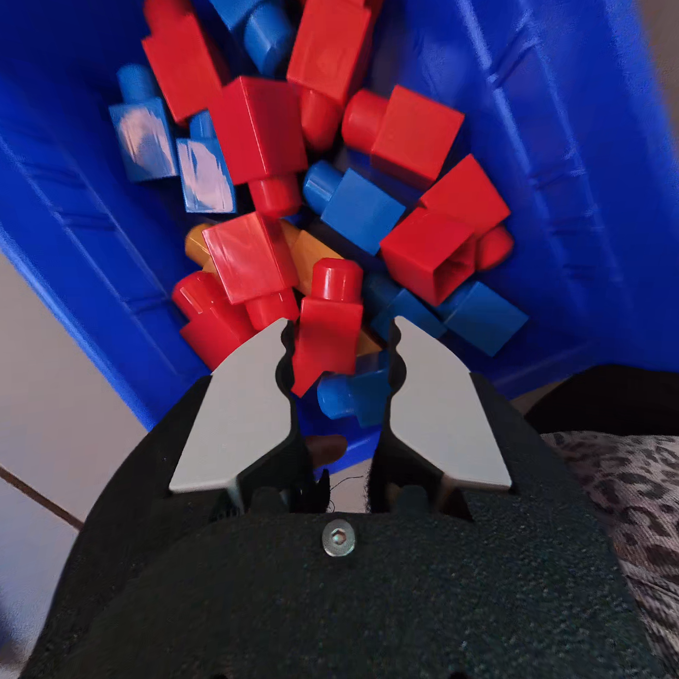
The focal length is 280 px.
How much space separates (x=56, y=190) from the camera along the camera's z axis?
13.2 centimetres

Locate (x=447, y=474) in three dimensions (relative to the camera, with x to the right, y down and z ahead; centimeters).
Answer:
(2.4, 3.0, 6.3)

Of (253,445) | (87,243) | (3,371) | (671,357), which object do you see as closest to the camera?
(253,445)

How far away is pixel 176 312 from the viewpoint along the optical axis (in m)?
0.163

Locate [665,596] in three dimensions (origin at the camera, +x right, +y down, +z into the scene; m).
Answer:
(0.157, 0.124, 0.137)

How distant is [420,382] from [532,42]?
4.88 inches

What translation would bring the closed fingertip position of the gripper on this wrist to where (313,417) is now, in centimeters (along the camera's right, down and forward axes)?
(-1.8, 6.3, 5.4)

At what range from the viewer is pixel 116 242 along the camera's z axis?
5.83 inches

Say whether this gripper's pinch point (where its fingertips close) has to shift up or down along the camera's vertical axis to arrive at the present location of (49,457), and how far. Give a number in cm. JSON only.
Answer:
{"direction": "down", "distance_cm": 12.1}

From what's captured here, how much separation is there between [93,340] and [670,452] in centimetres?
32.4

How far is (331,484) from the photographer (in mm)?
250

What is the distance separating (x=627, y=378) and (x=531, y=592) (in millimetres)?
221

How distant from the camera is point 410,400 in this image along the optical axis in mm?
82

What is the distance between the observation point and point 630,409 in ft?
0.637

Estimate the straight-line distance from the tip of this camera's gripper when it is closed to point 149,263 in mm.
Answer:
114

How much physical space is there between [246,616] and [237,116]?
0.572 feet

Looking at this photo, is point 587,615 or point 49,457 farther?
point 49,457

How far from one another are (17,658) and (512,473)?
68.7cm

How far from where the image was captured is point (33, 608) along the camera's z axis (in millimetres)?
342

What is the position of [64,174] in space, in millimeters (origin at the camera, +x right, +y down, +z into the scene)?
(-134, -81, 139)

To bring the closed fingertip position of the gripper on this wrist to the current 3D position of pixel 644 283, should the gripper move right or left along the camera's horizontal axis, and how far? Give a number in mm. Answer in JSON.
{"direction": "right", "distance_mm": 115}

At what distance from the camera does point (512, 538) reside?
0.173 ft

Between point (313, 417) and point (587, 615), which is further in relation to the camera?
point (313, 417)

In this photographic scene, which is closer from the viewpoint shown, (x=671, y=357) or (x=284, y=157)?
(x=671, y=357)

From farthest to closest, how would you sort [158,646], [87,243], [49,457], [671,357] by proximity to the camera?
[49,457], [87,243], [671,357], [158,646]

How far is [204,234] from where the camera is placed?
13.7 centimetres

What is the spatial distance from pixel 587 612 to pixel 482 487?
0.021 metres
